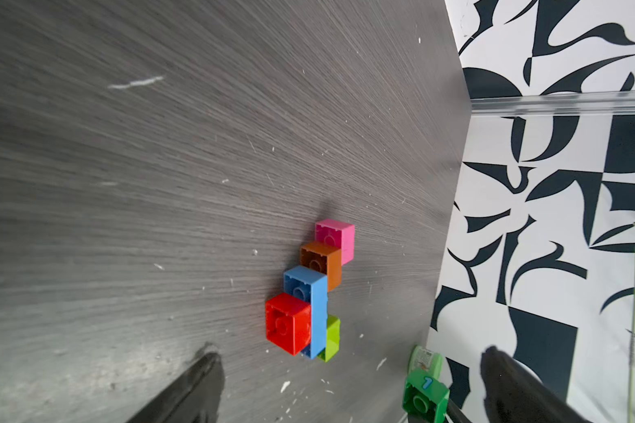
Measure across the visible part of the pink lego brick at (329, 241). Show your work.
Actual span ≈ 3.5 cm
Edges: (316, 241), (354, 242)
Span in pixels = √((354 - 316)² + (242 - 241)²) = 38 px
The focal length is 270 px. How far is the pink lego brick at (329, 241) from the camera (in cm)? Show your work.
Distance from the camera = focal length × actual span / span in pixels = 270 × 3.5 / 38 = 24.9 cm
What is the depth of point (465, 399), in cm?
65.9
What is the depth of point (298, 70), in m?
0.207
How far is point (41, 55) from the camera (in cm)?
10.1
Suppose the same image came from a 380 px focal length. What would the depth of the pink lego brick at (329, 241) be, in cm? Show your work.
Distance from the camera = focal length × actual span / span in pixels = 380 × 3.5 / 38 = 35.0 cm
